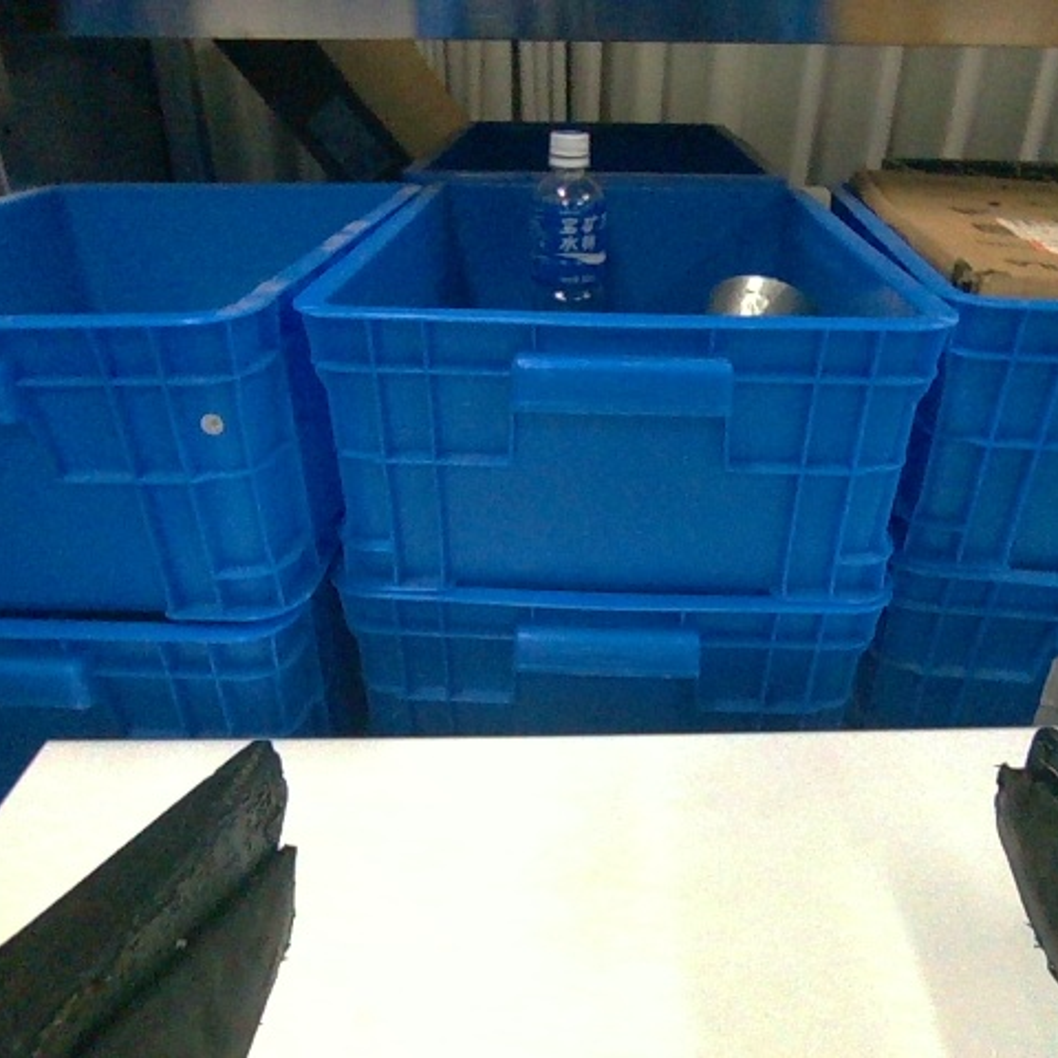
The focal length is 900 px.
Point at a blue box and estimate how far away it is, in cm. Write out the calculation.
Location: (649, 446)
Edges: (320, 376), (922, 393)
Span in the image = √((922 - 320)² + (393 - 376)²) = 602 px
True span ≈ 29.2 cm
Distance from the camera = focal length × true span / span in the image = 900 × 29.2 / 602 = 43.7 cm
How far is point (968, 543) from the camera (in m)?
0.517
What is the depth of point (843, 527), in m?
0.469
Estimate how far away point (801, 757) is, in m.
0.460
